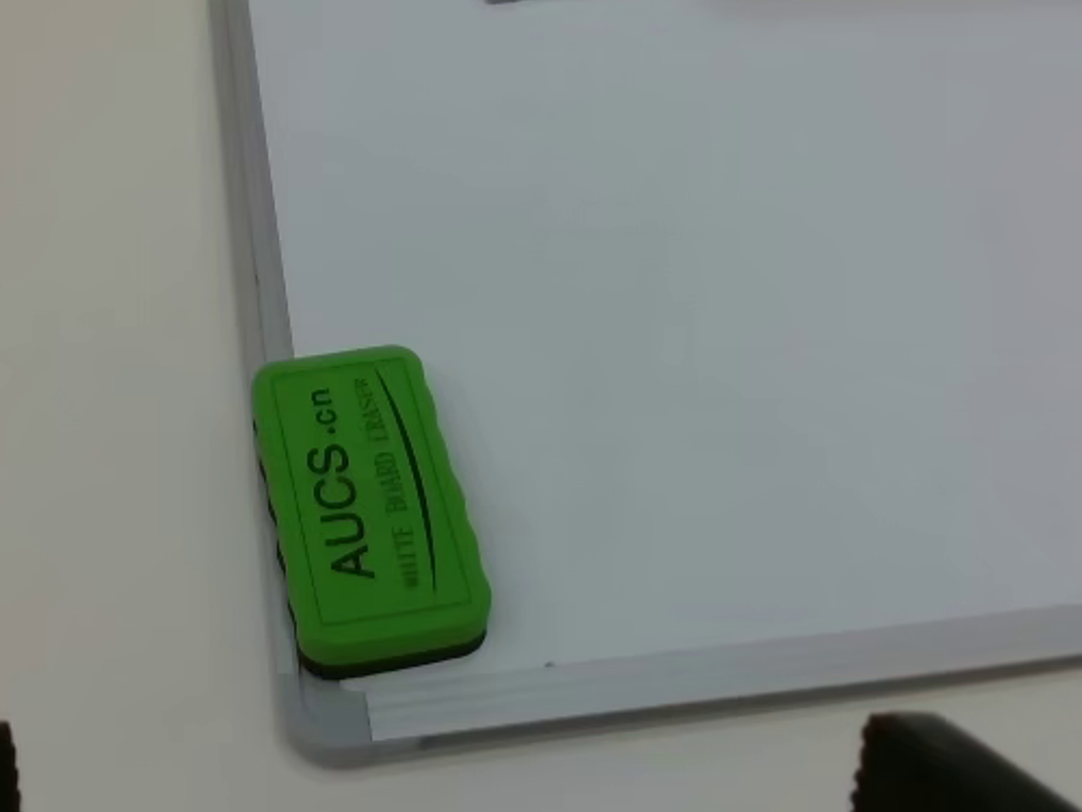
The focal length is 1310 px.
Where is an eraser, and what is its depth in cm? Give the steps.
Pixel: (366, 509)
Opposite edges: (273, 529), (462, 490)
Apparent size = sqrt((462 - 273)^2 + (529 - 490)^2) = 193 px
True size ≈ 6.0 cm
Depth = focal length * true size / apparent size = 1310 * 6.0 / 193 = 40.7 cm
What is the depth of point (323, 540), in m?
0.40
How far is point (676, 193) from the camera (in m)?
0.52
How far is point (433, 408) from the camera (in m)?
0.43
